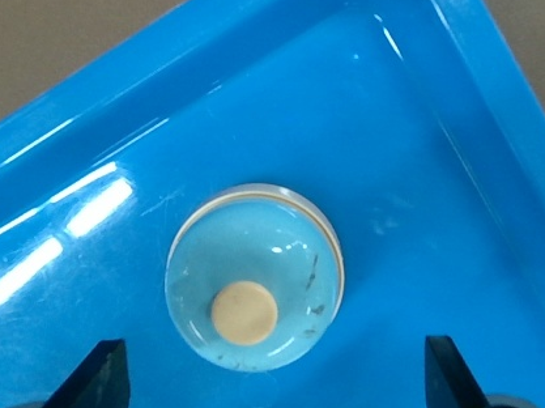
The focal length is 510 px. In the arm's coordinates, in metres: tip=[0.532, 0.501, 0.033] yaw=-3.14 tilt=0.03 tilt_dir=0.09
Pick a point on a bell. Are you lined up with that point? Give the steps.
Bell: pixel (256, 276)
Spot straight below the gripper: (275, 347)
Error right in the image ≈ -0.005 m
Error up in the image ≈ 0.025 m
Image right, in the arm's axes = (cos(yaw), sin(yaw)) = (cos(-3.14), sin(-3.14)) = (-1.000, -0.002)
Image up, in the arm's axes = (-sin(yaw), cos(yaw)) = (0.002, -1.000)
Move = error right × image right + error up × image up = -0.005 × (-1.000, -0.002) + 0.025 × (0.002, -1.000) = (0.005, -0.025) m
Goal = tip + move = (0.532, 0.501) + (0.005, -0.025) = (0.537, 0.476) m
Distance to move = √(0.005² + (-0.025)²) = 0.025 m
Lined up (within 0.02 m)? 0.025 ≥ 0.02, so no
